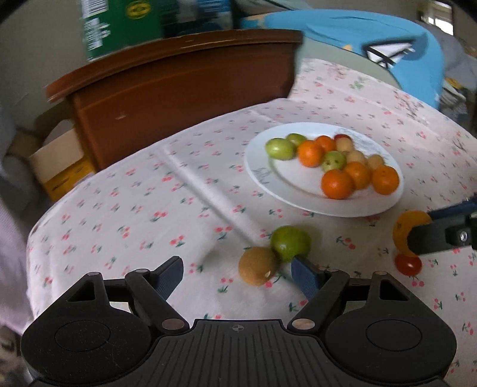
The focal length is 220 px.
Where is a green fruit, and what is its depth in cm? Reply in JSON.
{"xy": [289, 241], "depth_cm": 15.8}
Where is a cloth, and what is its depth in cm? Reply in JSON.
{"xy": [184, 196], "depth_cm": 24.1}
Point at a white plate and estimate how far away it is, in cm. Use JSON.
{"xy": [294, 183], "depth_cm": 23.6}
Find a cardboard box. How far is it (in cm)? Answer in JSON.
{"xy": [60, 165], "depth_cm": 34.2}
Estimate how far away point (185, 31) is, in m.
0.43
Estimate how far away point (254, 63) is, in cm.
36.1
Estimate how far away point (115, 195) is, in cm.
25.5
